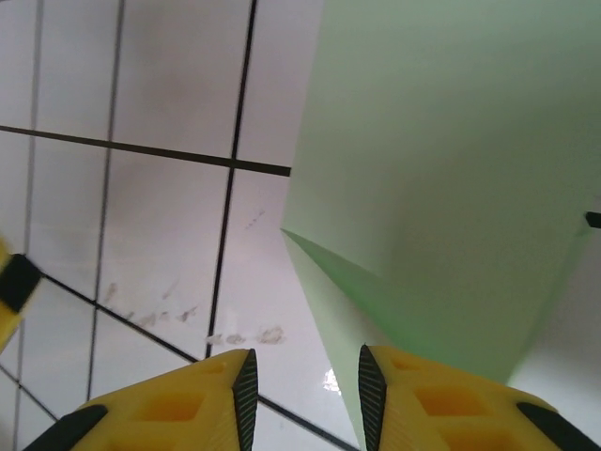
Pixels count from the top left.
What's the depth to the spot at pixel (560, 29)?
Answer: Depth: 10.2 centimetres.
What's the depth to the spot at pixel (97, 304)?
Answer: Depth: 23.4 centimetres.
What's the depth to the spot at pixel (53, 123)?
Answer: Depth: 25.6 centimetres.
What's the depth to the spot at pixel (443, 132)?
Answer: Depth: 12.0 centimetres.
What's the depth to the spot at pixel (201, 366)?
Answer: Depth: 7.8 centimetres.
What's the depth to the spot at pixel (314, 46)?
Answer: Depth: 14.4 centimetres.
